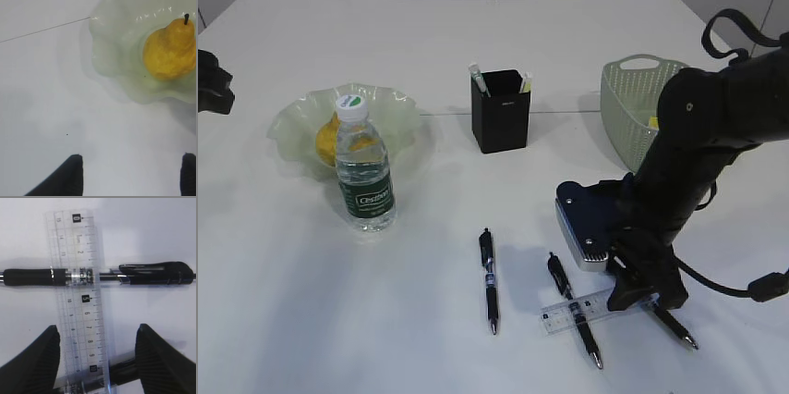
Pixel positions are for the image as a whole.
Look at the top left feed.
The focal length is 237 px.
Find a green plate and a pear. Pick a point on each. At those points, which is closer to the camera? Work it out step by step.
Green plate: pixel (113, 57), depth: about 34.3 cm
Pear: pixel (171, 49), depth: about 28.7 cm
Depths: 28.7 < 34.3
Answer: pear
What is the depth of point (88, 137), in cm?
33.5
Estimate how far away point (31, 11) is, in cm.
42.6
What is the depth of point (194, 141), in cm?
31.4
